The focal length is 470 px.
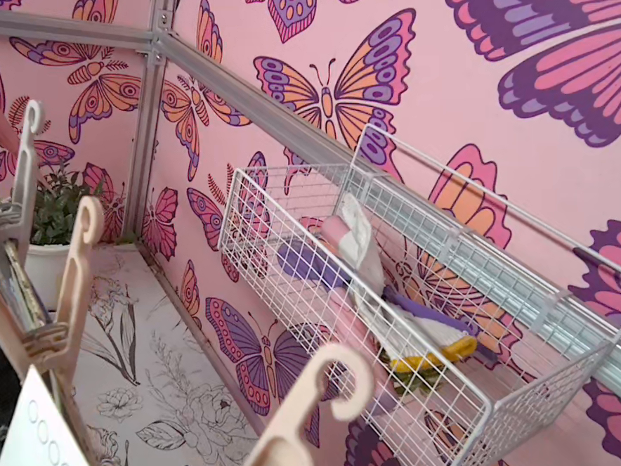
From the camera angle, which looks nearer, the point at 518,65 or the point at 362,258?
the point at 362,258

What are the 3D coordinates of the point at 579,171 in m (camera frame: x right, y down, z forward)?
(0.203, -0.044, 0.416)

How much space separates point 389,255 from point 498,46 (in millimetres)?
213

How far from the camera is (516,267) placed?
0.426 m

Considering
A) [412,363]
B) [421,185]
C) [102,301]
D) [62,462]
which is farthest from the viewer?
[102,301]

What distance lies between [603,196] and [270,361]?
1.515ft

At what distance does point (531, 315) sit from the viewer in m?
0.406

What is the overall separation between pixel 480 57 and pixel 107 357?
2.035ft

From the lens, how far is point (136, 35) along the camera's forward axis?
2.634 feet

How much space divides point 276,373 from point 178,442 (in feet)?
0.548

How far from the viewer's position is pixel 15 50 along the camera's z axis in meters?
0.702

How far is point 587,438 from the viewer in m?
0.426

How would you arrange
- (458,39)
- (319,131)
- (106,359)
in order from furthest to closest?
(106,359) > (319,131) > (458,39)

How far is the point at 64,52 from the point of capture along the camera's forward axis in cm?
75.3

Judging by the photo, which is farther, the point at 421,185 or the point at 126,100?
the point at 126,100

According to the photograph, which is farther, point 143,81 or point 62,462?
point 143,81

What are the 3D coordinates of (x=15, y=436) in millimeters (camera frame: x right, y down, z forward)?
(-88, 57, 126)

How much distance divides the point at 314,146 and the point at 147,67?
0.464 m

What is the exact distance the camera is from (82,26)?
73.8 centimetres

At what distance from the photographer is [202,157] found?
802 millimetres

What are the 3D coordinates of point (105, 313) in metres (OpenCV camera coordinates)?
(-0.360, 0.132, 0.773)

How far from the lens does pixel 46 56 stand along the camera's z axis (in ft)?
2.414

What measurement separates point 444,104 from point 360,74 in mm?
109
